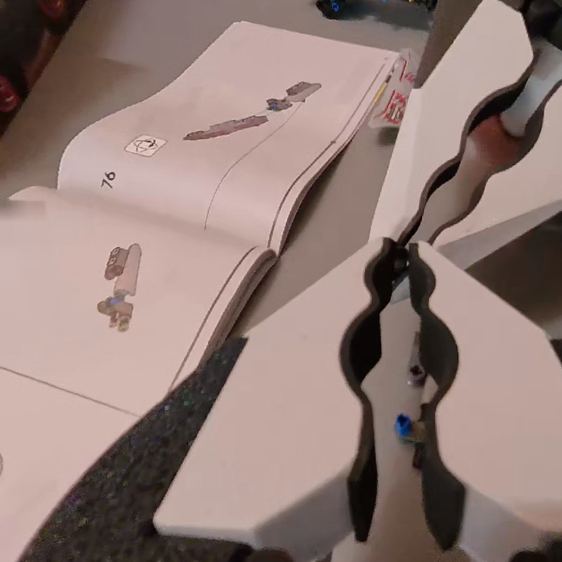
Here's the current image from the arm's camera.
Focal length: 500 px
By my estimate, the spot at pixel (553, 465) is 6.4 centimeters from the camera.
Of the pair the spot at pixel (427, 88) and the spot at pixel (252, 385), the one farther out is the spot at pixel (427, 88).
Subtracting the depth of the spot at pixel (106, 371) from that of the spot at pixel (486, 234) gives -7.3 centimeters.
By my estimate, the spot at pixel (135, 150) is 28.7 centimeters from the camera.
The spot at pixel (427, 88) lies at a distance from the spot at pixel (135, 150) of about 17.6 centimeters.
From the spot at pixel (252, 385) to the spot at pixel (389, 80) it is 29.0 centimeters.
